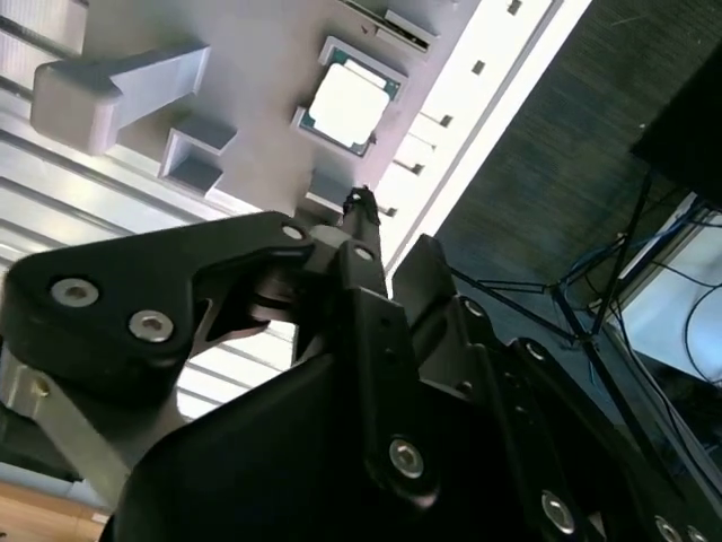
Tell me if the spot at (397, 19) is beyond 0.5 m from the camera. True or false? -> False.
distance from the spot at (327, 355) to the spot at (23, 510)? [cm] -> 102.2
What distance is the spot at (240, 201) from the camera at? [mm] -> 351
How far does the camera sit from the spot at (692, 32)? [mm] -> 992
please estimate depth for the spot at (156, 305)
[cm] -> 7.5
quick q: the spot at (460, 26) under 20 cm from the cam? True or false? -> False.
